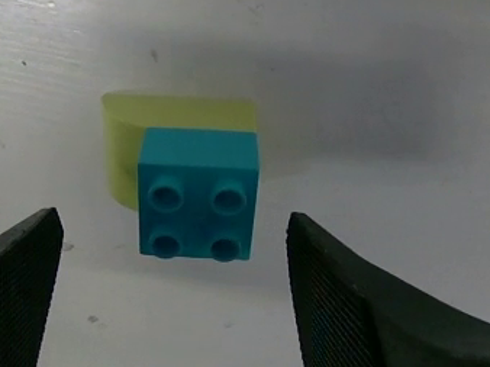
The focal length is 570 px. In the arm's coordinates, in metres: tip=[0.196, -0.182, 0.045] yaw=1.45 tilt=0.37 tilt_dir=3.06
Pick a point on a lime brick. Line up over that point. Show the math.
Lime brick: pixel (167, 124)
Spot straight below the gripper: (171, 220)
Gap right in the picture: about -0.002 m
Gap up in the picture: about 0.017 m
Picture right, in the arm's axes = (cos(yaw), sin(yaw)) = (cos(1.45), sin(1.45)) = (0.121, 0.993)
Picture up, in the arm's axes = (-sin(yaw), cos(yaw)) = (-0.993, 0.121)
Move = gap right * picture right + gap up * picture up = -0.002 * (0.121, 0.993) + 0.017 * (-0.993, 0.121) = (-0.017, 0.000) m
Goal = tip + move = (0.196, -0.182) + (-0.017, 0.000) = (0.179, -0.182) m
Distance to move = sqrt((-0.017)^2 + 0.000^2) = 0.017 m
Already lined up (within 0.02 m)? 0.017 < 0.02, so yes
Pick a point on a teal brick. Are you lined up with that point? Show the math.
Teal brick: pixel (196, 193)
Spot straight below the gripper: (171, 220)
Gap right in the picture: about 0.007 m
Gap up in the picture: about 0.009 m
Picture right, in the arm's axes = (cos(yaw), sin(yaw)) = (cos(1.45), sin(1.45)) = (0.121, 0.993)
Picture up, in the arm's axes = (-sin(yaw), cos(yaw)) = (-0.993, 0.121)
Move = gap right * picture right + gap up * picture up = 0.007 * (0.121, 0.993) + 0.009 * (-0.993, 0.121) = (-0.008, 0.008) m
Goal = tip + move = (0.196, -0.182) + (-0.008, 0.008) = (0.188, -0.174) m
Distance to move = sqrt((-0.008)^2 + 0.008^2) = 0.011 m
Lined up (within 0.02 m)? 0.011 < 0.02, so yes
